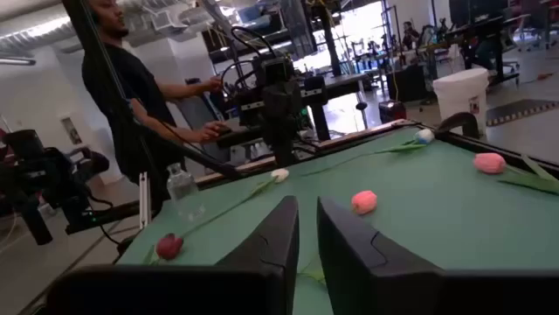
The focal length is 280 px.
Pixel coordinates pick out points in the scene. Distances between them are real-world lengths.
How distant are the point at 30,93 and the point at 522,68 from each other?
25.390 ft

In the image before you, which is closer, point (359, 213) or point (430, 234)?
point (430, 234)

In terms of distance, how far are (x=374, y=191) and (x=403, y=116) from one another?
10.252ft

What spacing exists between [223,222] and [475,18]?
485.0 centimetres

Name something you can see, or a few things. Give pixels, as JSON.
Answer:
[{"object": "person", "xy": [132, 87]}]

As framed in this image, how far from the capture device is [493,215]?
369 millimetres

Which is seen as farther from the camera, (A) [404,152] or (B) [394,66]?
(B) [394,66]

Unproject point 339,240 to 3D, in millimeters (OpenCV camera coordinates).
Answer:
(15, 22, 76)

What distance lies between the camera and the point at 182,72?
17.909 ft

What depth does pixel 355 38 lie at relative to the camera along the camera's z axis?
483.2 cm

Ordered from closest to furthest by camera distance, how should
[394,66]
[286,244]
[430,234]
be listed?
[286,244]
[430,234]
[394,66]

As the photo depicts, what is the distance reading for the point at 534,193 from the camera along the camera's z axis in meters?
0.385

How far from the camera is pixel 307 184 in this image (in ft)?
2.048

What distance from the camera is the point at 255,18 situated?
520.9 centimetres

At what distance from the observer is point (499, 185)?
42.4 centimetres

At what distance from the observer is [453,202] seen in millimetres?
418

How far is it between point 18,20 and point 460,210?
567.0cm

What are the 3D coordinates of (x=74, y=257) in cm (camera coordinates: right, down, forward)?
(-202.8, 96.9, 275.8)
